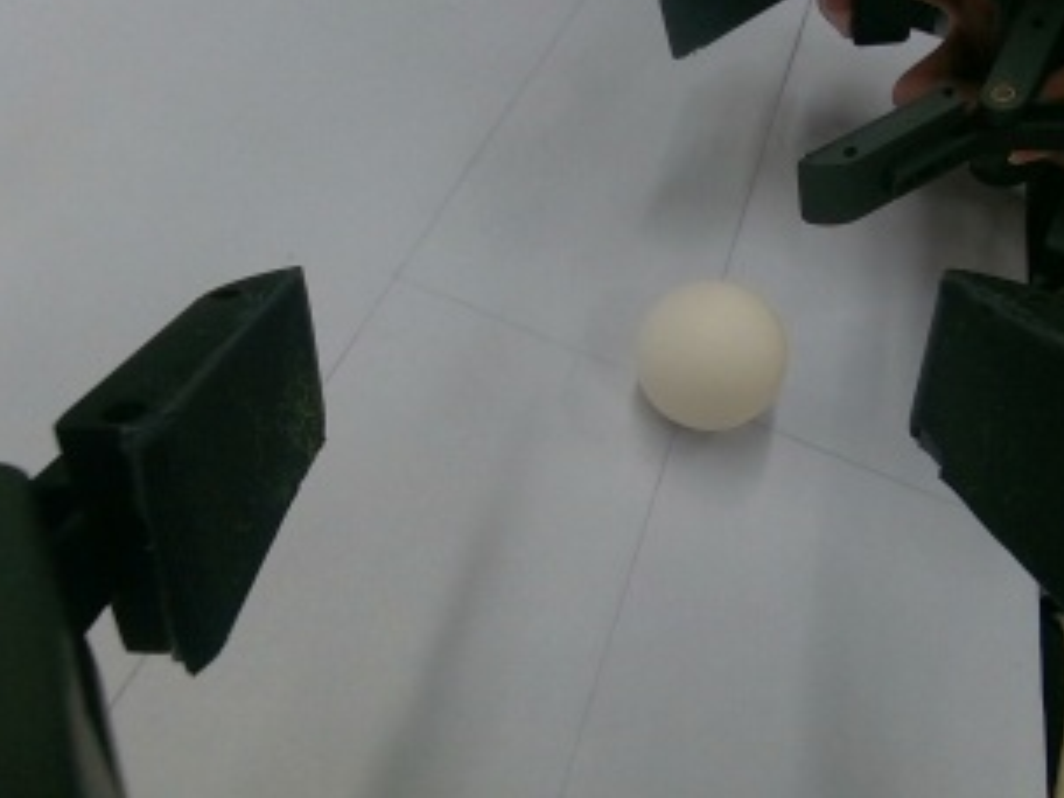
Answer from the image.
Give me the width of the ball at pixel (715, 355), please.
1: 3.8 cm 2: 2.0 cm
1
